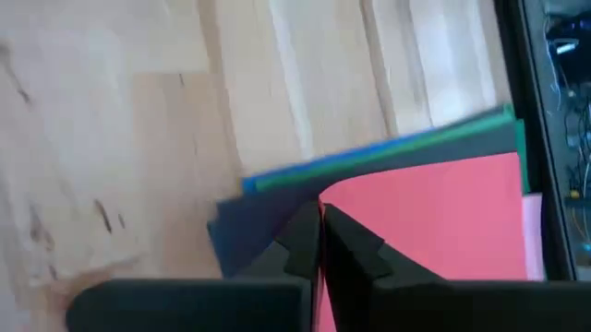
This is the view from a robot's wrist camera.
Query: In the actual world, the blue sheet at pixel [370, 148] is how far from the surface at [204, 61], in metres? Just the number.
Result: 0.121
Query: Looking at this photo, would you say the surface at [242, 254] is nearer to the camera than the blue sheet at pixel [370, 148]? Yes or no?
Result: Yes
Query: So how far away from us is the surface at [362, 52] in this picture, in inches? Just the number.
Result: 8.4
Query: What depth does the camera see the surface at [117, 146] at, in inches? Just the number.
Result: 5.2
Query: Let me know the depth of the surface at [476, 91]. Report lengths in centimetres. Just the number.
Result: 28.4
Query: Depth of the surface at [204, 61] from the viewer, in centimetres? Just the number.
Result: 15.5
